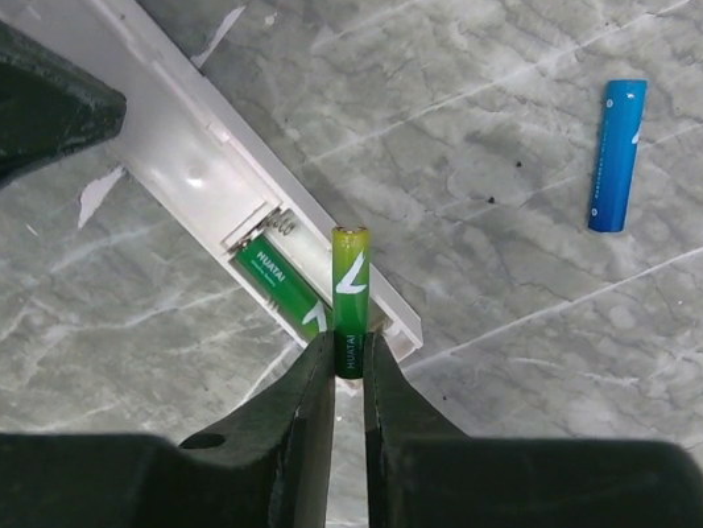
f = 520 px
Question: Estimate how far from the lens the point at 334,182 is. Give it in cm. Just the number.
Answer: 16.3

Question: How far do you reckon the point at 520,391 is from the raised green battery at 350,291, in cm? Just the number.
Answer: 8.4

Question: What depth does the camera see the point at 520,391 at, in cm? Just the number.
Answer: 18.3

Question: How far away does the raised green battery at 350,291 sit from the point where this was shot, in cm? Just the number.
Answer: 14.0

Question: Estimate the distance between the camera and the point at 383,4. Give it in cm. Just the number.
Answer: 14.5

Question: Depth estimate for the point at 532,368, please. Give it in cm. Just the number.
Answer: 18.0

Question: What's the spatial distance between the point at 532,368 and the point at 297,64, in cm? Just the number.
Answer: 12.7

